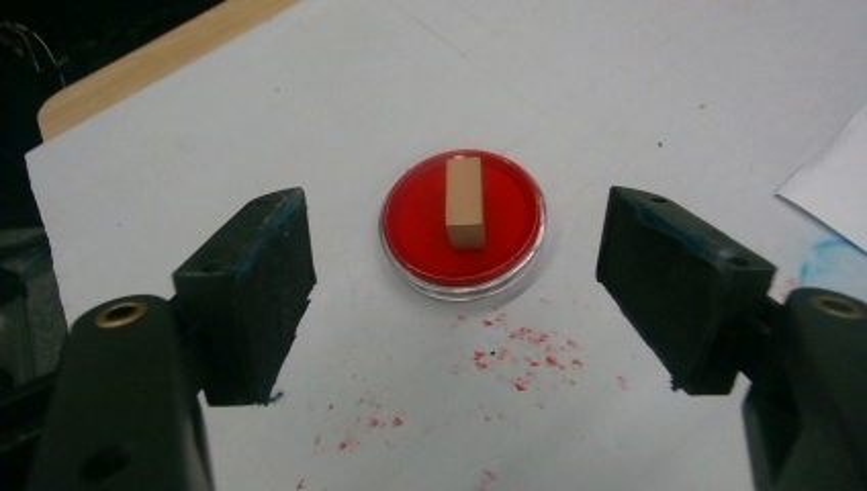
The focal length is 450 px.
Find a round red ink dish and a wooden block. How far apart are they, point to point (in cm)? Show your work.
Round red ink dish: at (452, 275), depth ≈ 19.7 cm
Wooden block: at (465, 201), depth ≈ 18.8 cm
Gap across the image ≈ 3.2 cm
Depth gap = 19.7 − 18.8 = 0.9 cm
Straight-line distance = √(gap across the image² + depth gap²) = √(3.2² + 0.9²) = 3.3 cm
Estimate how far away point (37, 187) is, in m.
0.300
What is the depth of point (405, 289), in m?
0.214
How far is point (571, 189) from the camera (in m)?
0.226
